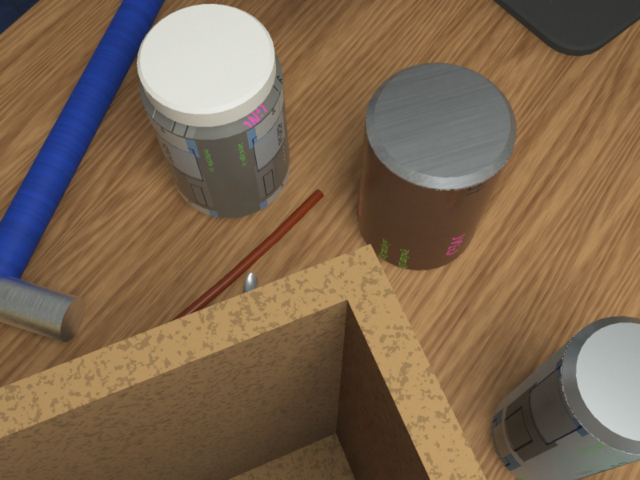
Prompt: Depth check: is the jar located at [217, 108] in front of the spot at [594, 344] from the camera's point of view? (yes/no)
Response: no

Prompt: how far is it the can located at [431, 162] to the jar located at [217, 108]
Response: about 10.6 cm

Prompt: Determine the distance from the spot at [114, 331] to the spot at [233, 55].
Response: about 17.6 cm

Prompt: Compute the depth of the spot at [472, 438] in camera coordinates.
Response: about 38.5 cm

Prompt: Which sits closer to the camera, the spot at [302, 0] or the can located at [431, 162], in this frame?
Response: the can located at [431, 162]

